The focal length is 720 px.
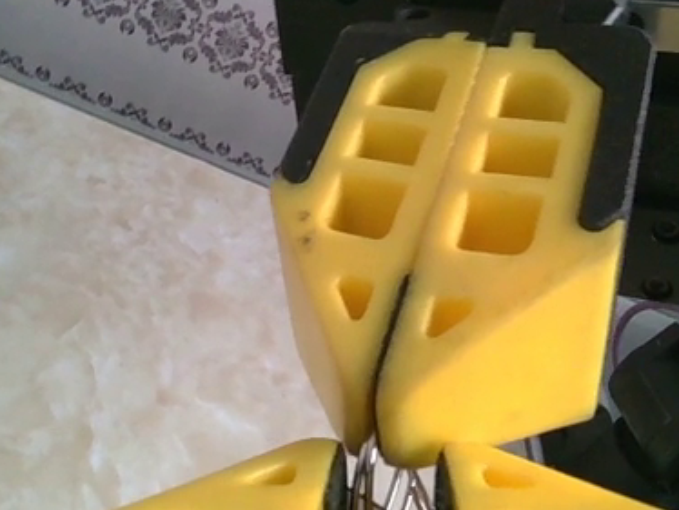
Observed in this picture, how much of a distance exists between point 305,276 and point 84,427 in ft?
1.082

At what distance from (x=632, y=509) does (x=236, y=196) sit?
0.541m

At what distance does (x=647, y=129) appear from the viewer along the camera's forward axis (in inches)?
5.34

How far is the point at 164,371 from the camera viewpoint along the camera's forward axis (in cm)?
43.5

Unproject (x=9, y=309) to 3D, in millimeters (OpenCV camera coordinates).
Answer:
(-188, 31, 423)

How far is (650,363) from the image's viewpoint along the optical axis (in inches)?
16.87

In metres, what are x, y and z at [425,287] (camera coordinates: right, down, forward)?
(0.011, 0.004, 0.091)

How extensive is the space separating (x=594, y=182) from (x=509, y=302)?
0.021m

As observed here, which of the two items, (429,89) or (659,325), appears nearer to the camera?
(429,89)

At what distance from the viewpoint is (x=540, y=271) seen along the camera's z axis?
8.9 cm

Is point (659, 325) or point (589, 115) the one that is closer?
point (589, 115)

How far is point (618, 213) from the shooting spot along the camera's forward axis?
0.090 metres

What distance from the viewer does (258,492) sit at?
7.7 cm

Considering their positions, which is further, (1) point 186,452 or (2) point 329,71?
(1) point 186,452

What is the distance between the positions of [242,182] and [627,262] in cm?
49.3

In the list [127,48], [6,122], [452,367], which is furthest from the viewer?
[127,48]

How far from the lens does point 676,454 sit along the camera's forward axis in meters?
0.403

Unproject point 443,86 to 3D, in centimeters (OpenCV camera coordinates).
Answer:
(1.6, -2.6, 11.0)

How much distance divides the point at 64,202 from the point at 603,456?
39.6cm

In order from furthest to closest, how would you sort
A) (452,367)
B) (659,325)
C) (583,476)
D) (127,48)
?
(127,48)
(659,325)
(583,476)
(452,367)

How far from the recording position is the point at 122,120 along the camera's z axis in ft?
2.256

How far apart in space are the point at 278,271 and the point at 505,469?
470 millimetres

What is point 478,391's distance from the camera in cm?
9.1
